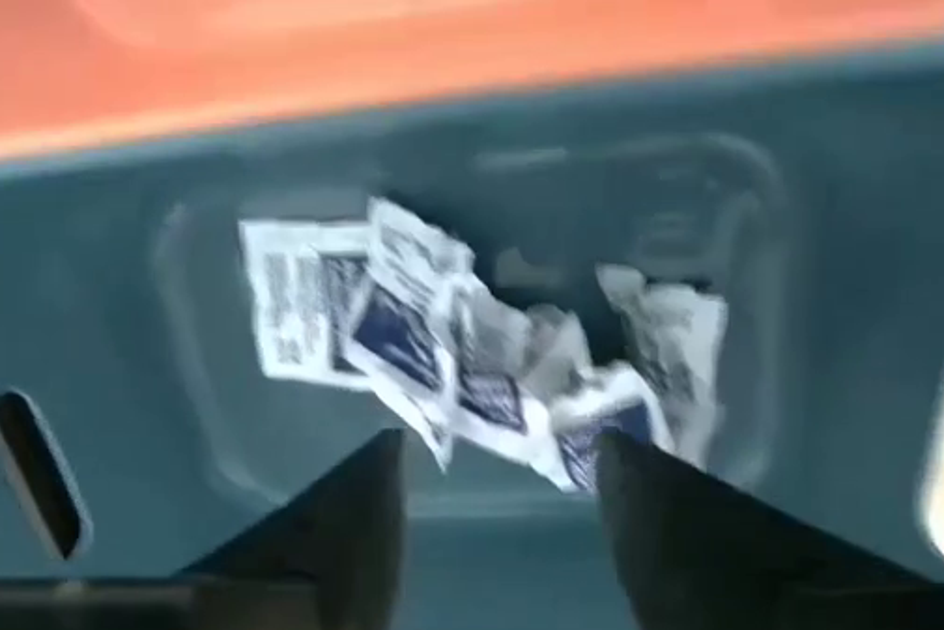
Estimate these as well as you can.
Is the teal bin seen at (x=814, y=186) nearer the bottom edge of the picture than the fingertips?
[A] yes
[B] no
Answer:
B
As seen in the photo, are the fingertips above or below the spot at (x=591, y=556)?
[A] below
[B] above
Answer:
B
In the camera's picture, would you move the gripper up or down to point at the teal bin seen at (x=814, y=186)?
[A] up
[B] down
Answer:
A
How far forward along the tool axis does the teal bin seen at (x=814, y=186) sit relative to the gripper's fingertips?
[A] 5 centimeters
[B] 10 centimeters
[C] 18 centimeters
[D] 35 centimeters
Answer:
A
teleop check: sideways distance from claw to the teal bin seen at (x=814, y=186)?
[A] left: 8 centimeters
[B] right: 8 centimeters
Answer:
B
